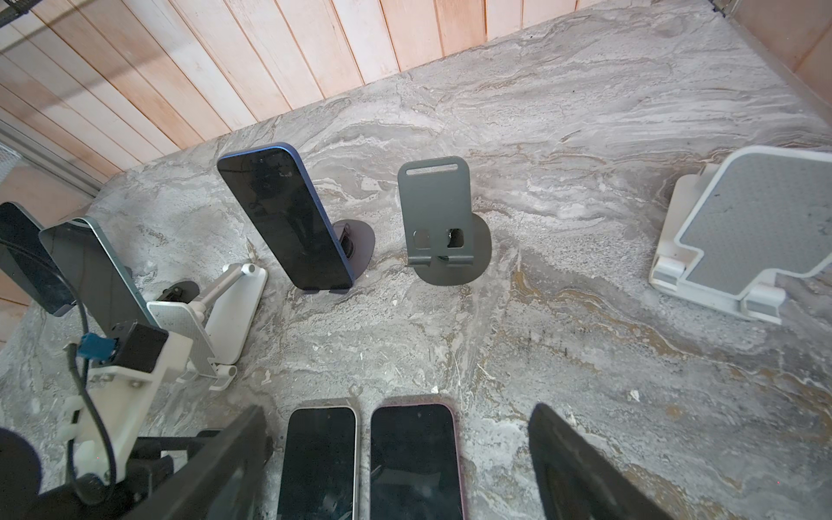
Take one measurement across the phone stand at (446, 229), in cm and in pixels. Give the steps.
Actual size ≈ 11.9 cm
Edge pixels: (437, 158), (454, 285)
Size in pixels = √((454 − 437)² + (285 − 158)²) = 128 px
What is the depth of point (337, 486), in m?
0.23
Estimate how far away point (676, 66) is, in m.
0.31
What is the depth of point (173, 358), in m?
0.22
